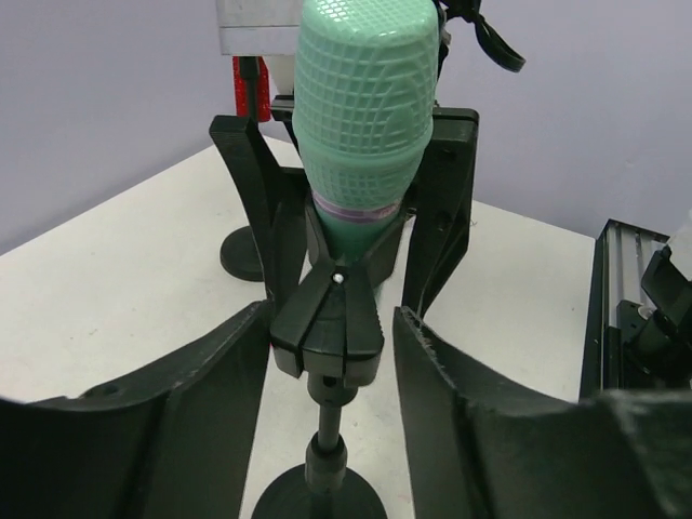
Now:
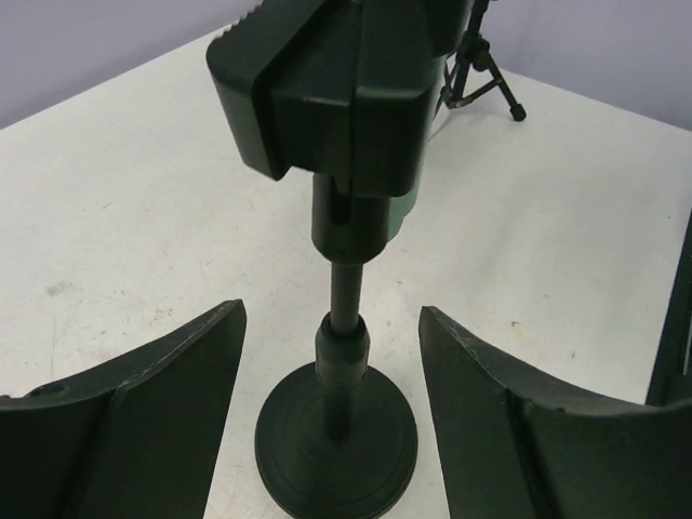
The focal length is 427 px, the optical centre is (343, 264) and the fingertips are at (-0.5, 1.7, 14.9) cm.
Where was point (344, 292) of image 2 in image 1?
[328, 423]
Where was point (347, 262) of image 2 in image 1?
[332, 406]
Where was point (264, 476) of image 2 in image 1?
out of view
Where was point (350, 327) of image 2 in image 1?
[333, 445]
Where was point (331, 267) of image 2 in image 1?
[319, 408]
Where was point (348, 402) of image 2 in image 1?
[331, 503]
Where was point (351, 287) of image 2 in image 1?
[334, 420]
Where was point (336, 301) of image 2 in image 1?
[323, 429]
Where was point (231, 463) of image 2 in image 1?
out of view
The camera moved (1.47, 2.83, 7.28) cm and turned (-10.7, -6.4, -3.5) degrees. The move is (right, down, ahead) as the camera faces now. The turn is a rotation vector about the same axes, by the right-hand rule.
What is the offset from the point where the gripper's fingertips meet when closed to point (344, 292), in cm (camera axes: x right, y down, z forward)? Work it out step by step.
Match in image 1: (328, 423)
Lens distortion: small
Without the rotation = (328, 423) rotated by (10.7, 6.4, 3.5) degrees = (369, 338)
Disparity in y = 338 - 292 = 46 px
Pixels from centre = 338 - 264 = 74 px
Depth = (focal length * move down - pixels from centre * move ahead) / disparity = (427 * 2.83 - 74 * 7.28) / 46 = (1208.41 - 538.72) / 46 = 669.69 / 46 = 14.6 cm
Right of the camera = (x - centre x) * depth / focal length = (344 - 343) * 14.6 / 427 = 0.0 cm
Down from the camera = (y - centre y) * depth / focal length = (292 - 264) * 14.6 / 427 = 1.0 cm
From the fingertips = (right, down, depth) - fingertips = (0.0, 1.0, 14.6) - (-0.5, 1.7, 14.9) = (0.5, -0.7, -0.3) cm
If I closed now, would that point be between the fingertips? yes
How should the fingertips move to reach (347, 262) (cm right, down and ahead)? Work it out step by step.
Match in image 1: (332, 406)
Lens distortion: small
Without the rotation = (332, 406) rotated by (10.7, 6.4, 3.5) degrees = (373, 322)
Disparity in y = 322 - 262 = 60 px
Pixels from centre = 322 - 264 = 58 px
Depth = (focal length * move down - pixels from centre * move ahead) / disparity = (427 * 2.83 - 58 * 7.28) / 60 = (1208.41 - 422.24) / 60 = 786.17 / 60 = 13.1 cm
Right of the camera = (x - centre x) * depth / focal length = (347 - 343) * 13.1 / 427 = 0.1 cm
Down from the camera = (y - centre y) * depth / focal length = (262 - 264) * 13.1 / 427 = -0.1 cm
From the fingertips = (right, down, depth) - fingertips = (0.1, -0.1, 13.1) - (-0.5, 1.7, 14.9) = (0.6, -1.8, -1.8) cm
If I closed now, would that point be between the fingertips? no
